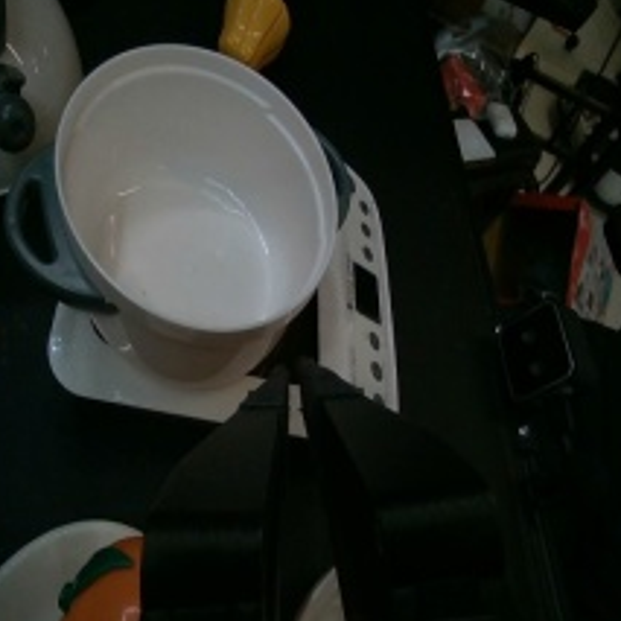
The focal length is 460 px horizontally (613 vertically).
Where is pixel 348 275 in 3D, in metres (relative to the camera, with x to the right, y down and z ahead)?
(0.023, -0.016, 0.279)

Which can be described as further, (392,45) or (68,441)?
(392,45)

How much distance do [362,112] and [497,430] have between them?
22.1cm

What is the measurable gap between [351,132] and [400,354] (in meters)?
0.154

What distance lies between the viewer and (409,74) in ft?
1.468

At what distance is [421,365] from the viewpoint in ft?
1.012

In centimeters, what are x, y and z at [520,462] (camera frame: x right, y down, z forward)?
(13.7, 7.5, 30.5)

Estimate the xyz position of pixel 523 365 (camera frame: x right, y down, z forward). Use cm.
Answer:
(14.2, 2.8, 31.1)

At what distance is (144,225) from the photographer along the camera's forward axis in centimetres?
22.1

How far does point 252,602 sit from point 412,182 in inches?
13.66

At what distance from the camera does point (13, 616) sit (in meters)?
0.163

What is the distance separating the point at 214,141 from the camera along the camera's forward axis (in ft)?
0.779

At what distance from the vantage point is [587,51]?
8.125 ft

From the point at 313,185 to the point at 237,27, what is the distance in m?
0.162

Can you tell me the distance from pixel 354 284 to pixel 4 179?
0.194 metres

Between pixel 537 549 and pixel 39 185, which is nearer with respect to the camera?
pixel 39 185

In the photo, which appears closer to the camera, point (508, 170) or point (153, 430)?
point (153, 430)

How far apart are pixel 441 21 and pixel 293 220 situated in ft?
2.395

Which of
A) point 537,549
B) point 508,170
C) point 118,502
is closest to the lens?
point 118,502

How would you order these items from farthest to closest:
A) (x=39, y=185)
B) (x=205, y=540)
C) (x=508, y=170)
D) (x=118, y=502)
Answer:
(x=508, y=170)
(x=118, y=502)
(x=39, y=185)
(x=205, y=540)

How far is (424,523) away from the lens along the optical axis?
0.240ft

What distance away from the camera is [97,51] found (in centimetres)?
31.1

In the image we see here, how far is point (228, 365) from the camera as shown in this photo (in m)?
0.192
